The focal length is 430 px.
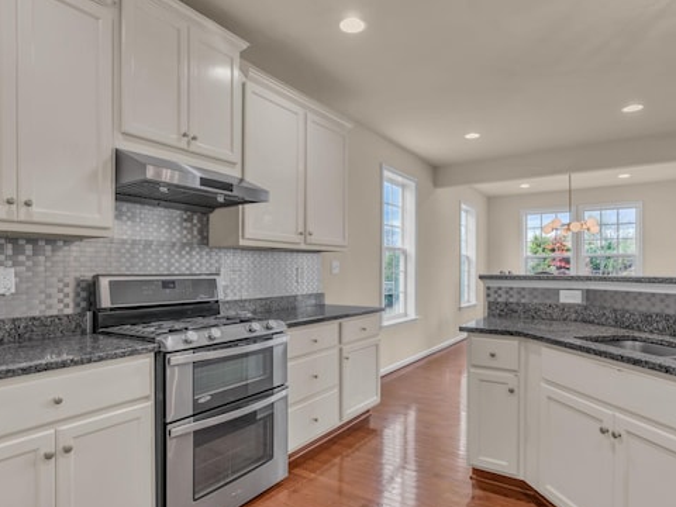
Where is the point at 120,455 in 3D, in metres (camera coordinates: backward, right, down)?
(-1.76, -0.88, 0.82)

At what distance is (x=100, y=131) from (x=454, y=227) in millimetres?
5770

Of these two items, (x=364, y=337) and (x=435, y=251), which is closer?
(x=364, y=337)

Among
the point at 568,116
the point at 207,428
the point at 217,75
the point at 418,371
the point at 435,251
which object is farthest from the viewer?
the point at 435,251

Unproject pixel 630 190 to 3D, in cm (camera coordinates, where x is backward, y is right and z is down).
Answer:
(-735, 507, -108)

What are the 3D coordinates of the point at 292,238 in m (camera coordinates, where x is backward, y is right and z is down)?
(-3.06, -0.32, -0.10)

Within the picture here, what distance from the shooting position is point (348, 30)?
2719mm

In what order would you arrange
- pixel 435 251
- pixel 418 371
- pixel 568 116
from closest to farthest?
1. pixel 568 116
2. pixel 418 371
3. pixel 435 251

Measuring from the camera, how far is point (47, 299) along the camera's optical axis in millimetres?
2057

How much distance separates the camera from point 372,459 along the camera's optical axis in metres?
2.77

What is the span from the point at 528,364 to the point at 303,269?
77.5 inches

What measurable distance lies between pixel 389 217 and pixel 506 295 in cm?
249

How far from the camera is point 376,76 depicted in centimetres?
338

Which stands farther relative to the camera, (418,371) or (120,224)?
(418,371)

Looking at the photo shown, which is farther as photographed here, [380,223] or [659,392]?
[380,223]

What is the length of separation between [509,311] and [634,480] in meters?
1.33

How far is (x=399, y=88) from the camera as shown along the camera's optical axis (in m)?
3.58

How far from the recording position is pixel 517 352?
7.55 ft

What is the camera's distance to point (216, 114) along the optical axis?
2474 mm

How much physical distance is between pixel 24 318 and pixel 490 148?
16.2 ft

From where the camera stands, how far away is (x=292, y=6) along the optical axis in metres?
2.49

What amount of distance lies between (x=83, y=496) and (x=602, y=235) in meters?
8.34

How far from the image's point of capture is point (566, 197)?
26.1 feet
